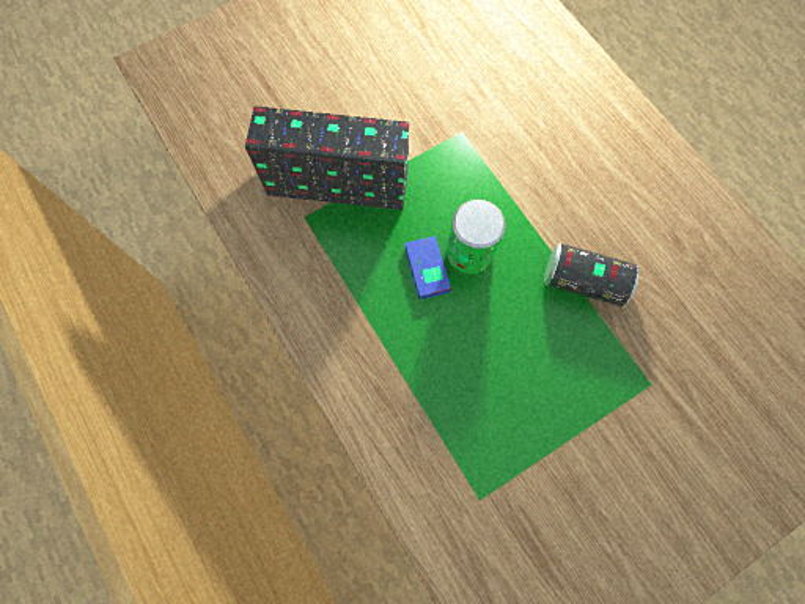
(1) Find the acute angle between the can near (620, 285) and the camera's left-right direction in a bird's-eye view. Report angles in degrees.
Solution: 17 deg
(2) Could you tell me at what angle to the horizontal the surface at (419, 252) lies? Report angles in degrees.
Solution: 1 deg
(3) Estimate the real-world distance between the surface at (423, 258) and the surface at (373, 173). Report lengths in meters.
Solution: 0.149 m
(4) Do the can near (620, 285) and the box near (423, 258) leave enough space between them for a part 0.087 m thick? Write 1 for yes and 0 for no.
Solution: 1
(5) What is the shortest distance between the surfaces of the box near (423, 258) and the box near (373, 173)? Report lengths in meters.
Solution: 0.064 m
